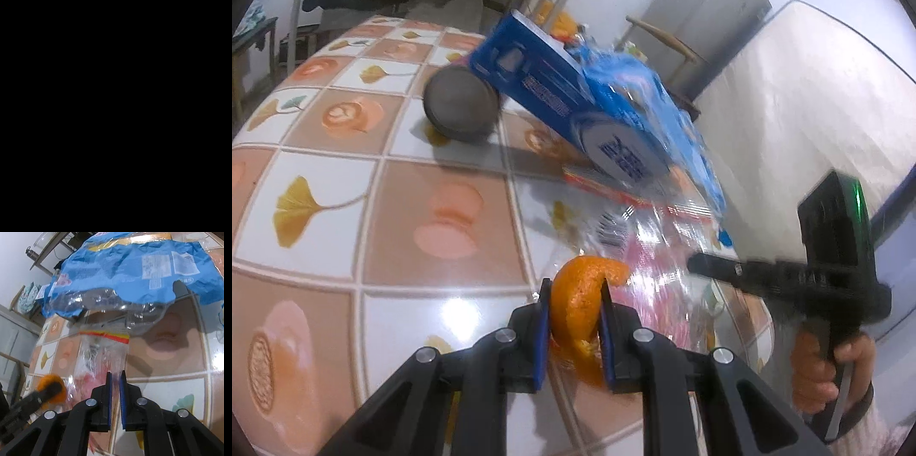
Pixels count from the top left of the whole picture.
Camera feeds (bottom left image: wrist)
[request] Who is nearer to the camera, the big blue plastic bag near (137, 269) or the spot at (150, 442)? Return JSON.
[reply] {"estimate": "spot at (150, 442)"}
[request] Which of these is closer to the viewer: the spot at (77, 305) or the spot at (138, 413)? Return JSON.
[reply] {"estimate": "spot at (138, 413)"}
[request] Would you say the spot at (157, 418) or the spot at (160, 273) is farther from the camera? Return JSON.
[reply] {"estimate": "spot at (160, 273)"}
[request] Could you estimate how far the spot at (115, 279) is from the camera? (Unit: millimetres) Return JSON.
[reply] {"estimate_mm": 132}
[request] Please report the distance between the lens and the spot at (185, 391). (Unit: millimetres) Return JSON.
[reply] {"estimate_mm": 106}
